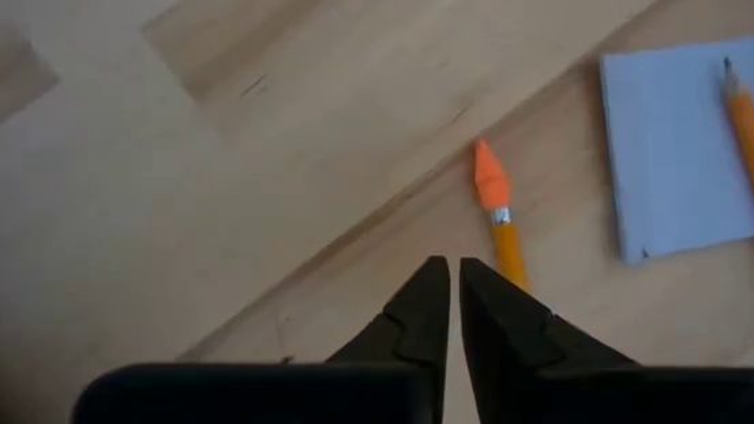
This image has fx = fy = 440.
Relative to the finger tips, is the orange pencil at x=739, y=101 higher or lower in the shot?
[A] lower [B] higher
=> [B] higher
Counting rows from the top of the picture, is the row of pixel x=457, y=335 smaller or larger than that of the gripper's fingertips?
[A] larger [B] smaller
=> [A] larger
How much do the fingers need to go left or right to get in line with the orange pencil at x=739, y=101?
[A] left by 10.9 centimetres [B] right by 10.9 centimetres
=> [B] right by 10.9 centimetres
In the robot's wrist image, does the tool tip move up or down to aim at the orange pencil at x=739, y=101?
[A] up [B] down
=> [A] up
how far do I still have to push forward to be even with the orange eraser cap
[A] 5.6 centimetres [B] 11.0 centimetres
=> [A] 5.6 centimetres
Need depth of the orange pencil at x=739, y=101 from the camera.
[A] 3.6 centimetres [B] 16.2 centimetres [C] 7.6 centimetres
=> [B] 16.2 centimetres
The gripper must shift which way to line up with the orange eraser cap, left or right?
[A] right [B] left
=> [A] right
